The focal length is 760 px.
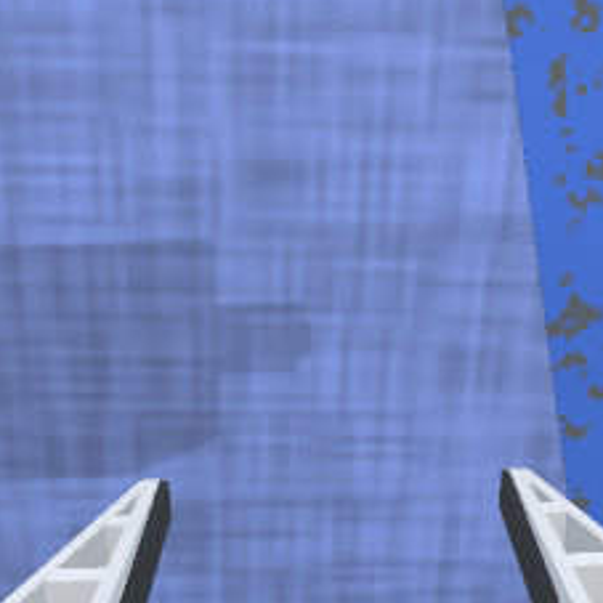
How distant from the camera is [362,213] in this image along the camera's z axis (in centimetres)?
20.6

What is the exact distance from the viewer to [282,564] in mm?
261

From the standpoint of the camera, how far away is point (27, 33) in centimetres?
18.3

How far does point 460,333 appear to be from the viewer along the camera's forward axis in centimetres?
22.4
